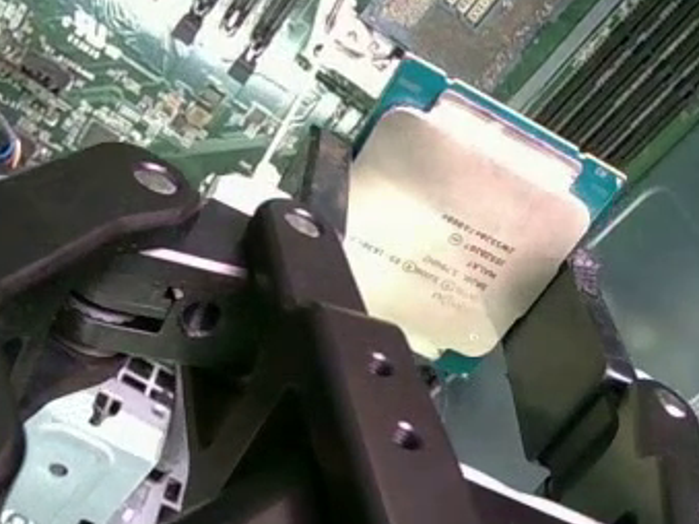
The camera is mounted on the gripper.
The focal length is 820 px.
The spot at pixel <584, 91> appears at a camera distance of 27.4 cm.
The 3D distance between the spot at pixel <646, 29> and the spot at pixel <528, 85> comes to 4.1 cm.
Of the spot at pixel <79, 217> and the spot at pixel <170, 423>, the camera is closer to the spot at pixel <79, 217>.
